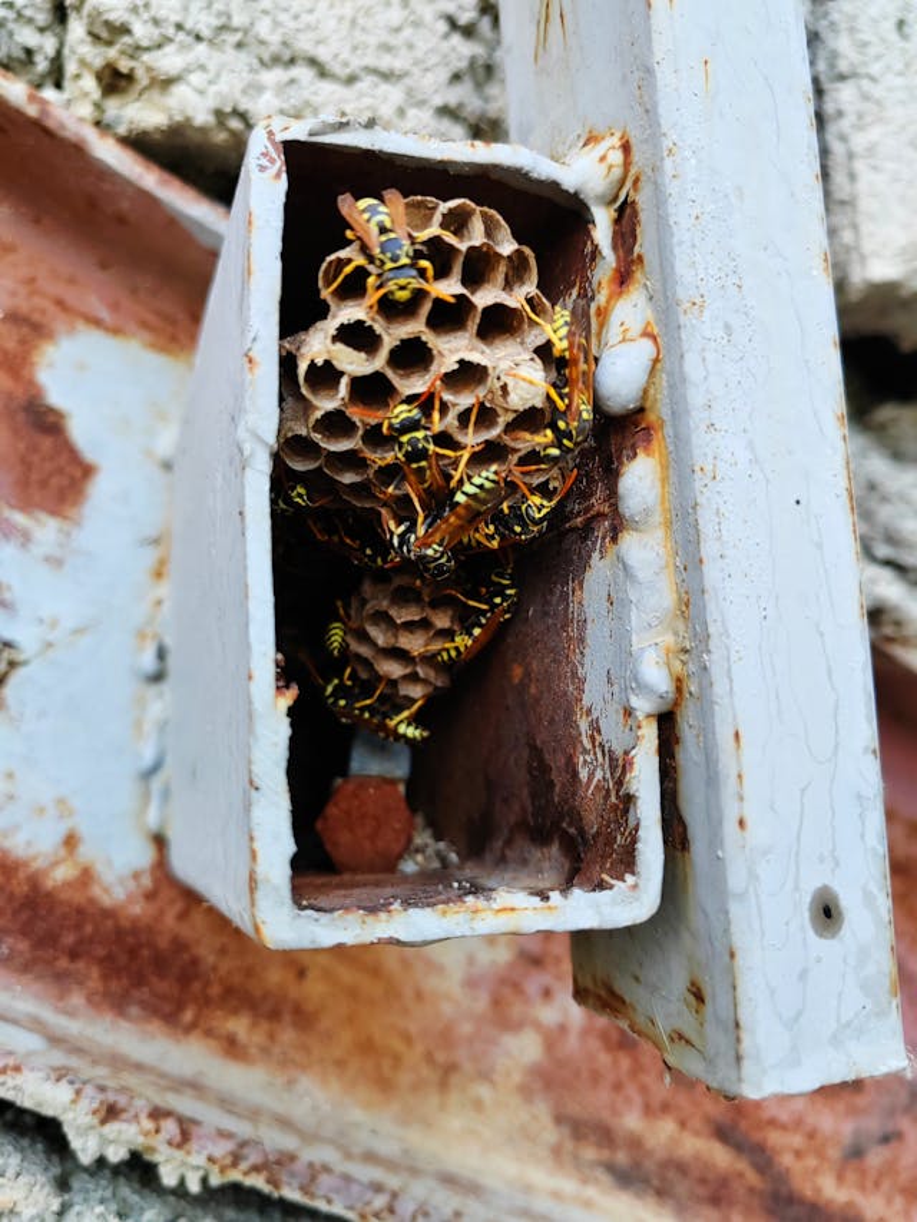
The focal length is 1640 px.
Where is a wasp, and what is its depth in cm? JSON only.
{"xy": [566, 380], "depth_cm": 16.6}
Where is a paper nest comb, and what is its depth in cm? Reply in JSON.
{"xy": [413, 363], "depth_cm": 16.4}
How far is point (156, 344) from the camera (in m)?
0.211
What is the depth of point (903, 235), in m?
0.197
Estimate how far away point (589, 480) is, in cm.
16.8
